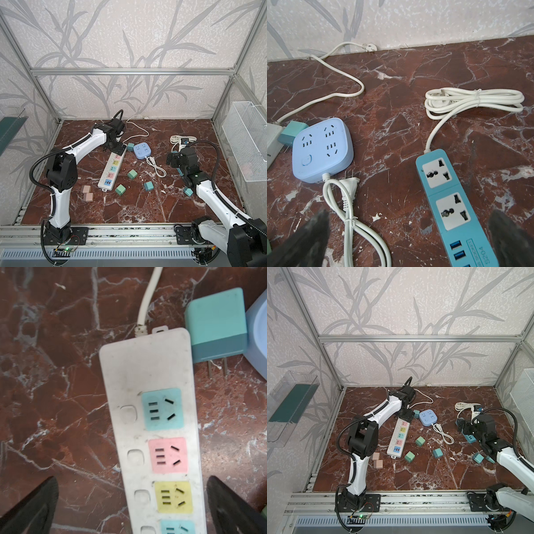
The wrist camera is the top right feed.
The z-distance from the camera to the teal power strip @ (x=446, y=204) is 21.1 centimetres.
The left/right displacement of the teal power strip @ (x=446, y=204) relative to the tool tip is 5.4 centimetres right.
